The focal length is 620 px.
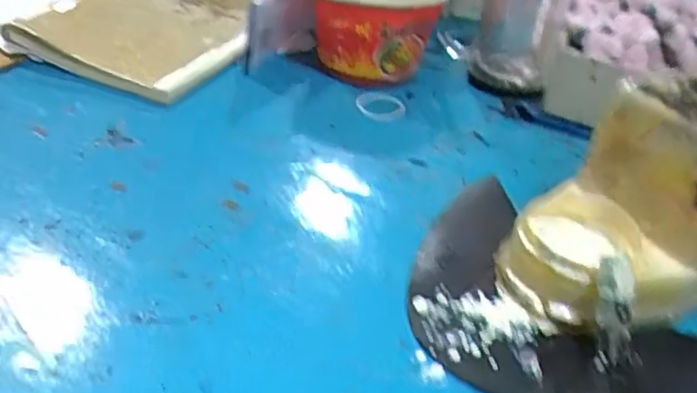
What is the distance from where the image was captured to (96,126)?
19.29 inches

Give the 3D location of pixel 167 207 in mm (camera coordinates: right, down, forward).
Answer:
(-123, 8, 423)

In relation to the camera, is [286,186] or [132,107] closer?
[286,186]

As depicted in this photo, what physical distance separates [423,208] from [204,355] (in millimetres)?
193

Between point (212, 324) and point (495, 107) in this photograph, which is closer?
point (212, 324)

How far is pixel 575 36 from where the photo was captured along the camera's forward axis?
61.6 cm

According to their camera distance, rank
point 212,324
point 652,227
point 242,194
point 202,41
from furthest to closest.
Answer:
point 202,41, point 242,194, point 652,227, point 212,324

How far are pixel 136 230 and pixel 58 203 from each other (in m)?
0.057

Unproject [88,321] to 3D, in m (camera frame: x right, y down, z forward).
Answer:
(-0.142, 0.068, 0.340)

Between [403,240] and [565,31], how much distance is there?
0.330 metres

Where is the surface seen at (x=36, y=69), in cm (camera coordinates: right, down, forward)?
(-27.2, -11.0, 54.3)

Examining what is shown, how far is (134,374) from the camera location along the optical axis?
0.313m

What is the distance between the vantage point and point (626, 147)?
0.397m

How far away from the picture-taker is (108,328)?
1.104 feet

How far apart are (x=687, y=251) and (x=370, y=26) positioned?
0.328 m

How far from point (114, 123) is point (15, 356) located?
0.227m

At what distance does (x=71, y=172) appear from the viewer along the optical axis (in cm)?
43.8

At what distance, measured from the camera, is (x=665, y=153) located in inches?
14.80

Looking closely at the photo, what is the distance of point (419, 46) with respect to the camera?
1.997ft

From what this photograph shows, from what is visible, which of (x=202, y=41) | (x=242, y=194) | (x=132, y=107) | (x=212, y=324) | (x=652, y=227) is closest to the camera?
(x=212, y=324)

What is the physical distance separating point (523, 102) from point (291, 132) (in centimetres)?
23.7

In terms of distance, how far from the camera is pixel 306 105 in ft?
1.876

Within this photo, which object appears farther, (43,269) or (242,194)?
(242,194)
